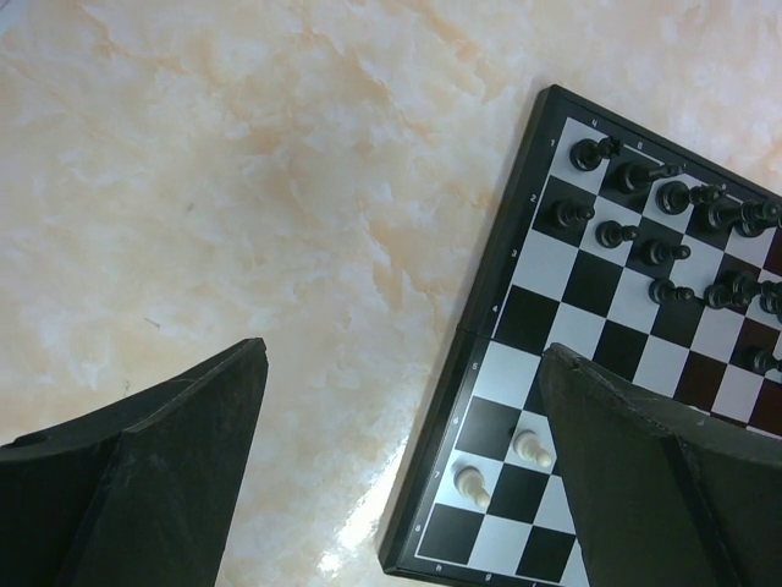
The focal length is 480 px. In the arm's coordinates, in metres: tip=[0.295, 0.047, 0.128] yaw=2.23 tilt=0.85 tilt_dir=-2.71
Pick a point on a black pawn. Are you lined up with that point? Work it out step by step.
Black pawn: at (612, 232)
Where the gripper would land, going straight down: (349, 320)
Error right in the image ~ 0.142 m
Error up in the image ~ 0.047 m
Image right, in the arm's axes = (cos(yaw), sin(yaw)) = (cos(2.23), sin(2.23)) = (-0.612, 0.790)
Image up, in the arm's axes = (-sin(yaw), cos(yaw)) = (-0.790, -0.612)
Move = error right * image right + error up * image up = 0.142 * (-0.612, 0.790) + 0.047 * (-0.790, -0.612) = (-0.124, 0.083) m
Target = tip + move = (0.295, 0.047) + (-0.124, 0.083) = (0.171, 0.130) m
Length of the move = sqrt((-0.124)**2 + 0.083**2) = 0.149 m
Lined up (within 0.02 m)? 0.149 >= 0.02, so no
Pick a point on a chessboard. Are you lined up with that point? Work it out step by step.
Chessboard: at (631, 253)
Where the gripper would land, going straight down: (349, 320)
Error right in the image ~ 0.161 m
Error up in the image ~ 0.036 m
Image right, in the arm's axes = (cos(yaw), sin(yaw)) = (cos(2.23), sin(2.23)) = (-0.612, 0.790)
Image up, in the arm's axes = (-sin(yaw), cos(yaw)) = (-0.790, -0.612)
Move = error right * image right + error up * image up = 0.161 * (-0.612, 0.790) + 0.036 * (-0.790, -0.612) = (-0.127, 0.105) m
Target = tip + move = (0.295, 0.047) + (-0.127, 0.105) = (0.168, 0.152) m
Length of the move = sqrt((-0.127)**2 + 0.105**2) = 0.165 m
Lined up (within 0.02 m)? 0.165 >= 0.02, so no
